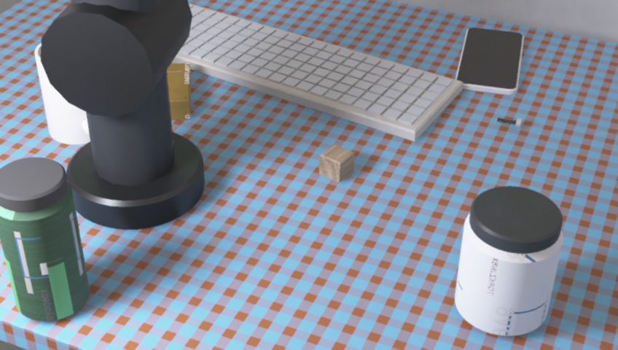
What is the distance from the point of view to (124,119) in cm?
85.2

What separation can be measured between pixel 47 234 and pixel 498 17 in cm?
83.8

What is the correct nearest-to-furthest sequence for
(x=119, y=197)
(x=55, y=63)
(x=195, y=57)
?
1. (x=55, y=63)
2. (x=119, y=197)
3. (x=195, y=57)

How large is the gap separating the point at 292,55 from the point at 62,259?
47.9 cm

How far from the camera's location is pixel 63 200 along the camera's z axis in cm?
74.1

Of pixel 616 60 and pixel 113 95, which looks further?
pixel 616 60

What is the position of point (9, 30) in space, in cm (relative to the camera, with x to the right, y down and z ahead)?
(-39.4, -18.9, 123.0)

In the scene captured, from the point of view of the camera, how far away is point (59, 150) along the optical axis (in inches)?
39.54

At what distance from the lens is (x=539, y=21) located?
4.403 ft

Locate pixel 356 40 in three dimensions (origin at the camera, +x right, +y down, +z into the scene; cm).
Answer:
(6.1, -17.5, 121.6)

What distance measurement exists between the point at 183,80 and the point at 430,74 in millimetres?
291

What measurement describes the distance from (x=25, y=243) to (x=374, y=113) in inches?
17.45

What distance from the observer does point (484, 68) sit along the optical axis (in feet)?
3.74

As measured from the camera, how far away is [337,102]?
1.06 m

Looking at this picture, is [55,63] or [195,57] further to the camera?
[195,57]

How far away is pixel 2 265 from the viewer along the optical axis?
0.85m

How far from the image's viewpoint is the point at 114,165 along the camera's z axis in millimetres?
884
